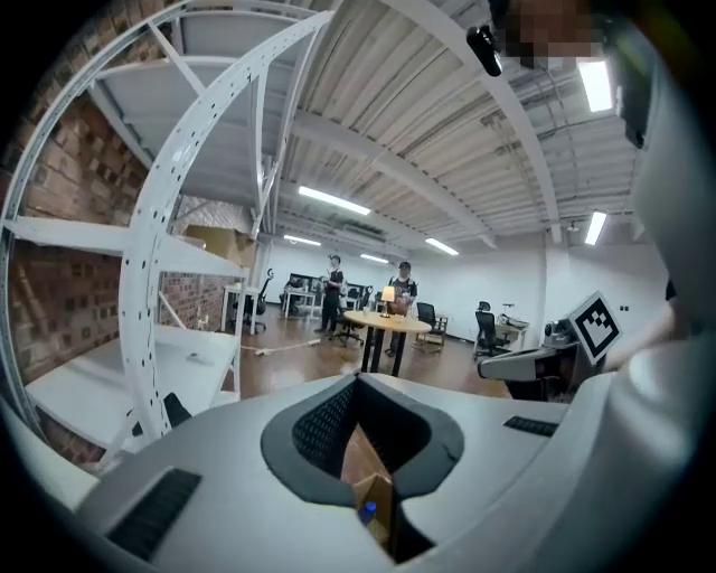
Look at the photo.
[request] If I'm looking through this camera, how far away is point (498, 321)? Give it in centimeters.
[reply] Roughly 285.9 cm.
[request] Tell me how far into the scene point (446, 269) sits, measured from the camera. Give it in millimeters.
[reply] Roughly 4705 mm.
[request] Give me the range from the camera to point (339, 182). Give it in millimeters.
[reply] Roughly 2908 mm.
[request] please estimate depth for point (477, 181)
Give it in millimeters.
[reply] Roughly 2092 mm.
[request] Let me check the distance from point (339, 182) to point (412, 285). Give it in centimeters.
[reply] Roughly 230.2 cm.
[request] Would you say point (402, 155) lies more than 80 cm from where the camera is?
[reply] Yes.
